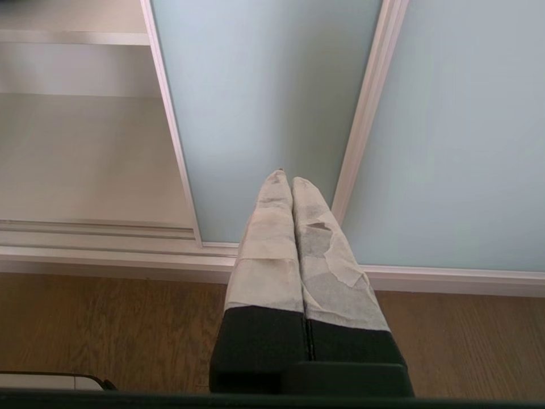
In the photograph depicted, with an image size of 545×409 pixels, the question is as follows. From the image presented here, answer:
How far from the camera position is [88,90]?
1.176 m

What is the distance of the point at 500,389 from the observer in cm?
77.5

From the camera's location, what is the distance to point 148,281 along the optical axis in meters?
0.871

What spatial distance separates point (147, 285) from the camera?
86.5 cm

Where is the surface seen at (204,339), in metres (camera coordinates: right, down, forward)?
(-0.151, 0.295, 0.792)

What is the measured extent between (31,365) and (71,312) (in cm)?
12.7

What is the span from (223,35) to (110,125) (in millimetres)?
780

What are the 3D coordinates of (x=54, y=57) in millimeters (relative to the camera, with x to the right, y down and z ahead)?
(-671, -452, 1084)

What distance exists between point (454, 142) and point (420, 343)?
0.495m

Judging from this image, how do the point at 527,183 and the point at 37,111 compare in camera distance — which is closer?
the point at 527,183

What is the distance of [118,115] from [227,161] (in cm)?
68.1

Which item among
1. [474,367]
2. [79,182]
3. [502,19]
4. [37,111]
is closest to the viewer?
[502,19]

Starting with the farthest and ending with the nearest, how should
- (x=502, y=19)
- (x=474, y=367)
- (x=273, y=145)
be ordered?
1. (x=474, y=367)
2. (x=273, y=145)
3. (x=502, y=19)

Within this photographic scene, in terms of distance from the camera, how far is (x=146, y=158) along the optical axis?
1023 millimetres

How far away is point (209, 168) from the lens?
2.122 ft

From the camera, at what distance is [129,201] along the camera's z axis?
0.920 metres

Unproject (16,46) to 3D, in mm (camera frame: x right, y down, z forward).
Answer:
(-745, -460, 1015)

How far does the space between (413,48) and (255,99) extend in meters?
0.215

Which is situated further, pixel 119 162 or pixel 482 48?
pixel 119 162

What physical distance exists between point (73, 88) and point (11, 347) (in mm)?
816

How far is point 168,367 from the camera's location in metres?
0.750

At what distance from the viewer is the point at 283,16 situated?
1.429 feet
